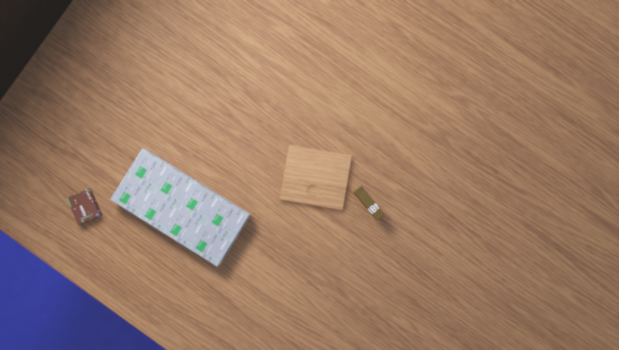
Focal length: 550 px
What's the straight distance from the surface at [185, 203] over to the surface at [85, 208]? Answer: 17.8 centimeters.
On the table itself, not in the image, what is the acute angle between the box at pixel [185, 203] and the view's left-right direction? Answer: 32°.
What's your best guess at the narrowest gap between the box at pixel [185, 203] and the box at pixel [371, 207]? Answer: 18.3 centimeters.
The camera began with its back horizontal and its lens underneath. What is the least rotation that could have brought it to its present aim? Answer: 2°.
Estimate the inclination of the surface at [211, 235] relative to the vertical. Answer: 90°.
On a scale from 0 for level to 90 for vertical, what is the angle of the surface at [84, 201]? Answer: 0°.
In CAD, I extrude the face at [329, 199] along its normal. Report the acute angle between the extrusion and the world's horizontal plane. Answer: 90°.
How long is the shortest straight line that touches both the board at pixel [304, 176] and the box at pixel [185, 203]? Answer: 5.7 centimeters.
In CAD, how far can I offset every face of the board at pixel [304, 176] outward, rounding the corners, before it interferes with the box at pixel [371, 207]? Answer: 1.3 centimeters.
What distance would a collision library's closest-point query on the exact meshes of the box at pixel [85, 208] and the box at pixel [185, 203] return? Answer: 3.4 centimeters.
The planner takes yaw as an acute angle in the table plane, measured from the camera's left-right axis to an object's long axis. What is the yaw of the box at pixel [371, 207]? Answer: 51°.
